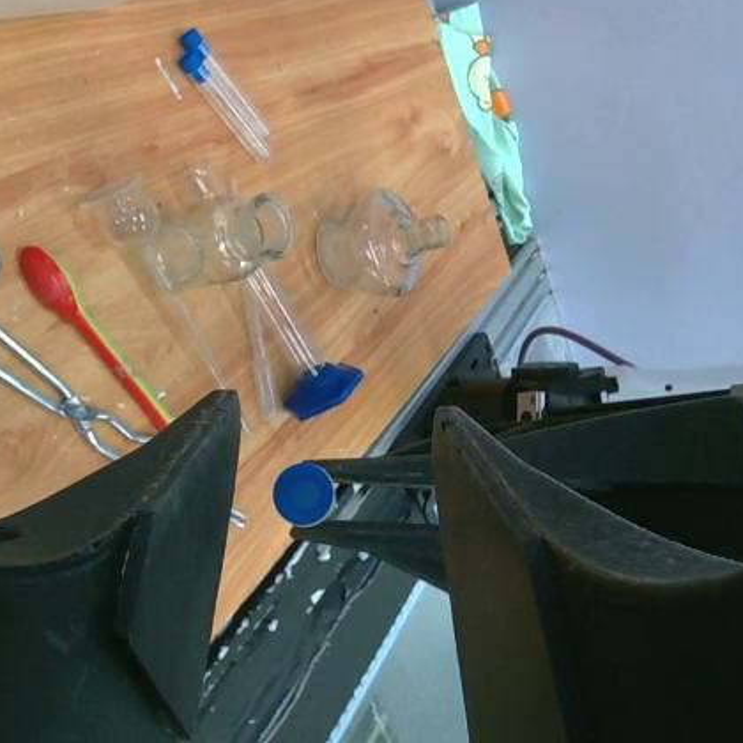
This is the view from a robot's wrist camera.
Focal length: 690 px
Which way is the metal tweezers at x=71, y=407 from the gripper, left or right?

left

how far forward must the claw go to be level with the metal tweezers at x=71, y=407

10.0 centimeters

